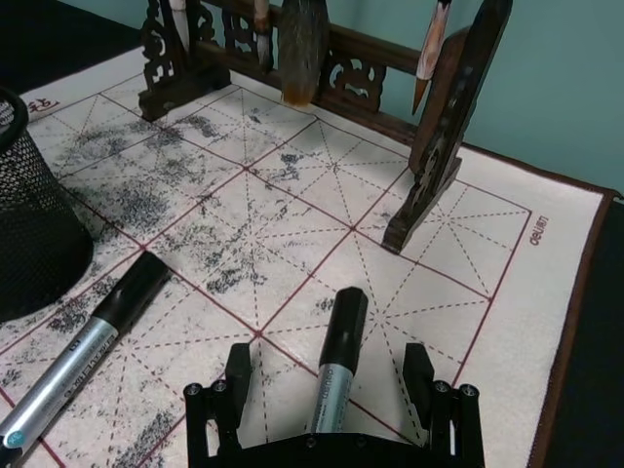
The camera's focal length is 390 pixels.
The distance from the camera to the gridded mat at pixel (468, 243) comes out to 26 centimeters.
Seen from the camera, the spot at (489, 114) lies at a depth of 32 centimeters.
As the crow flies, the gridded mat at pixel (468, 243) to the spot at (109, 341) is 22 centimeters.
Out of the spot at (347, 323) and the spot at (175, 53), closest to the camera is the spot at (347, 323).
The range from the camera to the spot at (578, 454) is 17 centimeters.
The spot at (109, 341) is at a depth of 19 centimeters.
